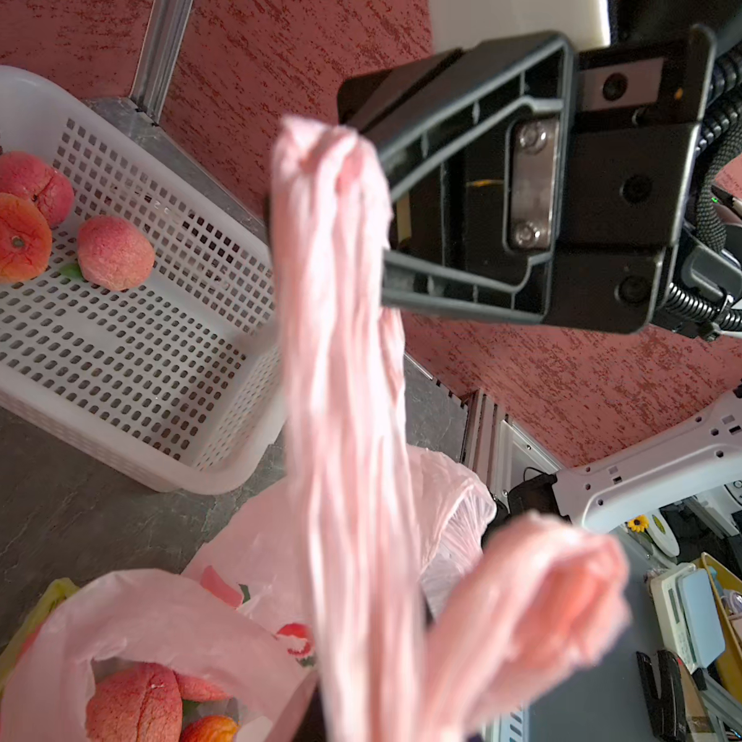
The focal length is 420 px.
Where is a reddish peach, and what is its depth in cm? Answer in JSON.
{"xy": [117, 256], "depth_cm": 38.9}
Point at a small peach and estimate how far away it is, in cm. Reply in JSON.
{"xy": [2, 235], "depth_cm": 33.0}
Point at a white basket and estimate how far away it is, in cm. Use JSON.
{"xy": [146, 372], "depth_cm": 40.1}
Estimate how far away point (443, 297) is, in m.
0.092
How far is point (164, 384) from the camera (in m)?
0.406
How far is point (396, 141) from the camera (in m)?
0.075
